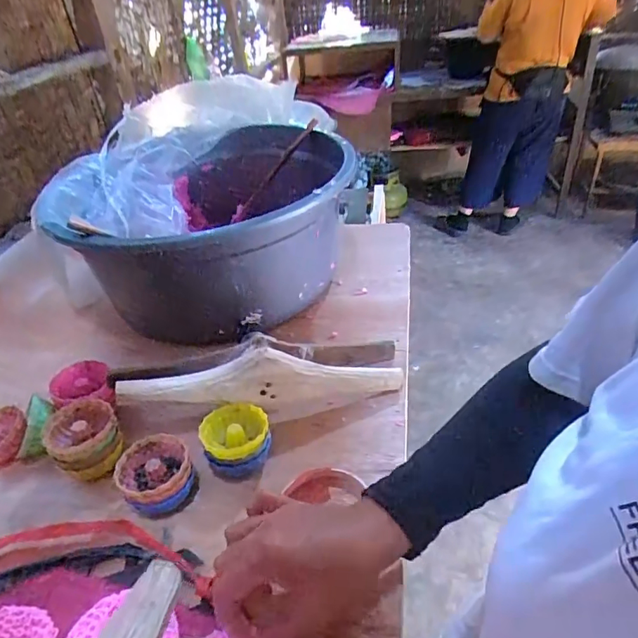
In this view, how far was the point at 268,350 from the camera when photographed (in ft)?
1.571

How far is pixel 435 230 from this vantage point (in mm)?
2675

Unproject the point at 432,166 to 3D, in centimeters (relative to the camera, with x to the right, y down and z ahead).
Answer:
(61.2, -82.1, 262.9)

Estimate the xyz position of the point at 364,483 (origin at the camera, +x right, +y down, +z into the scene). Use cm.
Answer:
(4.1, 14.7, 43.8)

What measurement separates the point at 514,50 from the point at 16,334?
205.1cm

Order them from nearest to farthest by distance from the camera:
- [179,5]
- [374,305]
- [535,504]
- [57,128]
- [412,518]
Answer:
[535,504] → [412,518] → [374,305] → [57,128] → [179,5]

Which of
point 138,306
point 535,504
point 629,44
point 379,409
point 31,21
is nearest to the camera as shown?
point 535,504

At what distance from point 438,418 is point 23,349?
128.9cm

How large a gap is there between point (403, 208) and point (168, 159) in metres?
2.146

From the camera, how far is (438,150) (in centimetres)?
251.3

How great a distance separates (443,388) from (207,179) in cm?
125.2

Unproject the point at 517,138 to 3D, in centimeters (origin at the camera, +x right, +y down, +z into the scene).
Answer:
(93.4, -84.8, 229.3)

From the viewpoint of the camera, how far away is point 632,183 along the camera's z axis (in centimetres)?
240.5

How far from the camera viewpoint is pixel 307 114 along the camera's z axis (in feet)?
4.277

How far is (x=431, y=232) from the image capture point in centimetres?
265.0

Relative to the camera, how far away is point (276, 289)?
617 mm

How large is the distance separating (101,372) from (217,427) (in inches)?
6.20

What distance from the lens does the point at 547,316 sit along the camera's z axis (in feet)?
6.613

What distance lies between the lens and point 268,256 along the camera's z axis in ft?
1.865

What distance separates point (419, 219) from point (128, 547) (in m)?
2.578

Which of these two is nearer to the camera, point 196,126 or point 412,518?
point 412,518

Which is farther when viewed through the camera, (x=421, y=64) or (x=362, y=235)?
(x=421, y=64)

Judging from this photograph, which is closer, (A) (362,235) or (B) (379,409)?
(B) (379,409)
